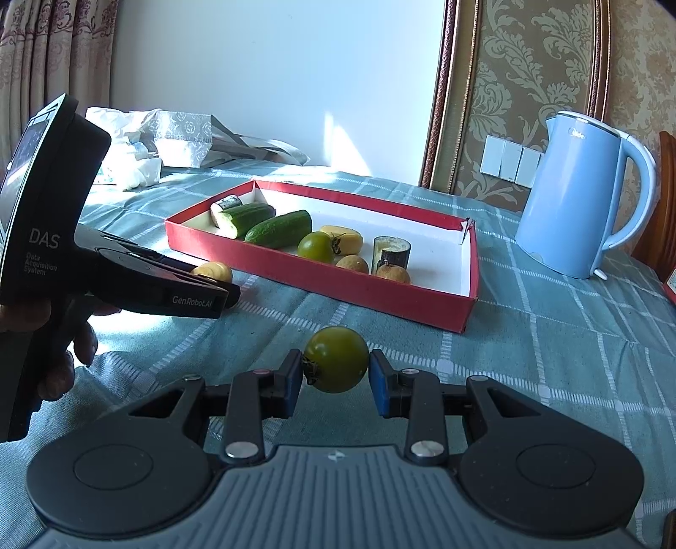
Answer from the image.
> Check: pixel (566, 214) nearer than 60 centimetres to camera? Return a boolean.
True
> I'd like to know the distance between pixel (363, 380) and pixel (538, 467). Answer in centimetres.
About 16 centimetres
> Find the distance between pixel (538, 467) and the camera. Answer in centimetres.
About 4 centimetres
